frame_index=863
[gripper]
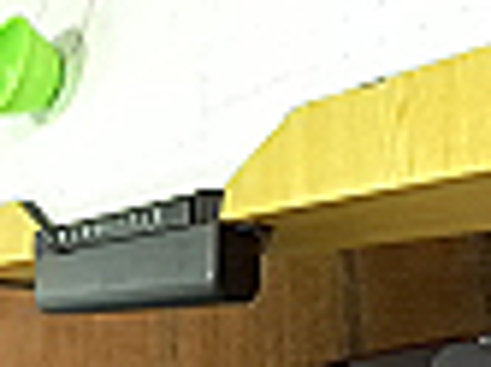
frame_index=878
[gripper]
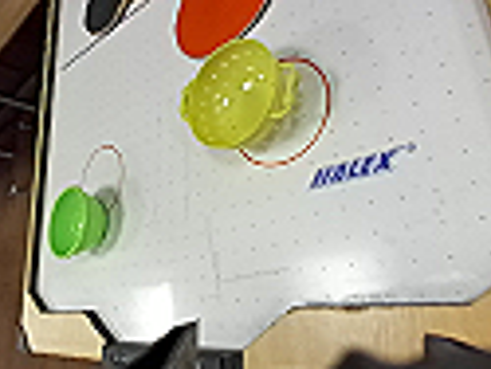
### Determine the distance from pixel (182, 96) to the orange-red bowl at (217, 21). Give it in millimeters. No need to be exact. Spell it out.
One hundred thirty-two millimetres

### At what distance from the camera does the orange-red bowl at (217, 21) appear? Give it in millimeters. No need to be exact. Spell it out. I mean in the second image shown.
Four hundred seventy-three millimetres

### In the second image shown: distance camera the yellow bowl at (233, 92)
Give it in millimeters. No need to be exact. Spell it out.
Four hundred seventeen millimetres

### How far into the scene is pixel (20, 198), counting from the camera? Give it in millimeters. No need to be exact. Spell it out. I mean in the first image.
Six hundred three millimetres

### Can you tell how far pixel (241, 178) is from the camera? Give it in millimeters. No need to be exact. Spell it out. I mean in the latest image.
Four hundred eight millimetres

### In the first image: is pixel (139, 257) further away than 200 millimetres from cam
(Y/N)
Y

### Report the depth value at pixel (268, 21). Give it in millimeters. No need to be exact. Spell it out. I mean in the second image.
Four hundred twenty-six millimetres

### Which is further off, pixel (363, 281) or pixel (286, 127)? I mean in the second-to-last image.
Pixel (363, 281)

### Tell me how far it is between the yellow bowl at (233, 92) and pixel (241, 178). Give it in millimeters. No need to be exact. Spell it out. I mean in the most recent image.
One hundred three millimetres

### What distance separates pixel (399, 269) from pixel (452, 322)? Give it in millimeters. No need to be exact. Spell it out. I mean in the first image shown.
One hundred sixty millimetres

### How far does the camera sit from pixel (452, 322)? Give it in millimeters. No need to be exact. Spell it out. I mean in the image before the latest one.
Nine hundred eighty-seven millimetres

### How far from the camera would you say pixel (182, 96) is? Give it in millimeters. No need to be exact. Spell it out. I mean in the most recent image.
Four hundred eighteen millimetres

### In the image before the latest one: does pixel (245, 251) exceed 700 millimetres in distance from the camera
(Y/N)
N

